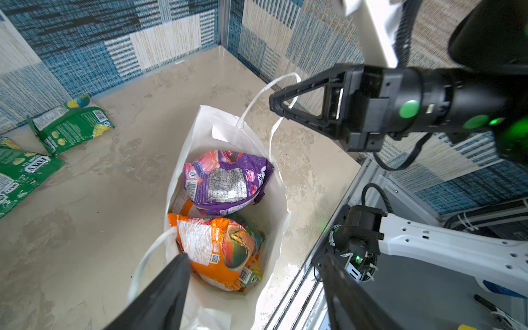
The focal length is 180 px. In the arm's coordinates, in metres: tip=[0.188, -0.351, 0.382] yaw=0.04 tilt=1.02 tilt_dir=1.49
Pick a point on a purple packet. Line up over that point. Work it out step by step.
Purple packet: at (226, 178)
Going straight down, the gripper lands at: (224, 274)
Error right in the picture ≈ -0.008 m
Error up in the picture ≈ 0.117 m
Picture right, in the arm's axes = (cos(yaw), sin(yaw)) = (cos(0.04), sin(0.04)) = (0.999, 0.040)
Picture up, in the arm's axes = (-sin(yaw), cos(yaw)) = (-0.040, 0.999)
Move = error right × picture right + error up × picture up = -0.008 × (0.999, 0.040) + 0.117 × (-0.040, 0.999) = (-0.013, 0.117) m
Goal = tip + move = (0.188, -0.351) + (-0.013, 0.117) = (0.175, -0.234) m
Length of the move = √((-0.013)² + 0.117²) = 0.118 m
Lined up before moving (within 0.02 m)? 0.118 ≥ 0.02, so no
